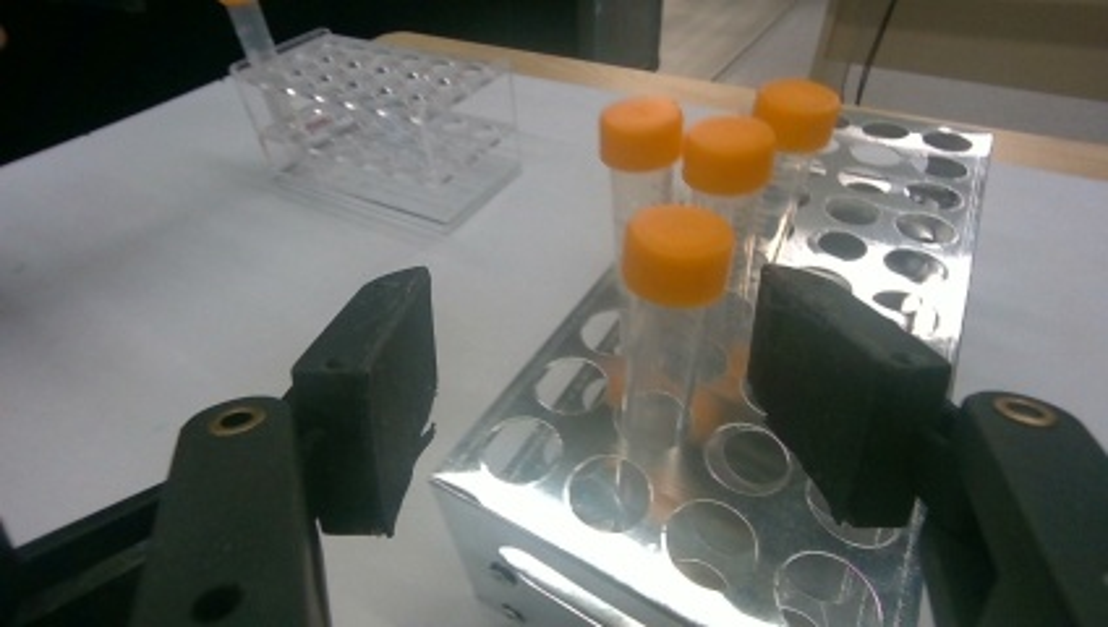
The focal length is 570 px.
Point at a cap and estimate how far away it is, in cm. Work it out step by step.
Position in the image: (727, 139)
Endpoints: (683, 155), (772, 155)
Size in the image = 772 − 683 = 89 px
Physical size ≈ 2.0 cm
Distance = focal length × physical size ÷ size in the image = 570 × 2.0 ÷ 89 = 12.8 cm
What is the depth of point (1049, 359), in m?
0.242
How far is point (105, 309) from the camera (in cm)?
29.5
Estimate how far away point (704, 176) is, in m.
0.132
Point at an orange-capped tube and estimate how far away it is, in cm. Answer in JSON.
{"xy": [678, 244], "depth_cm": 10.3}
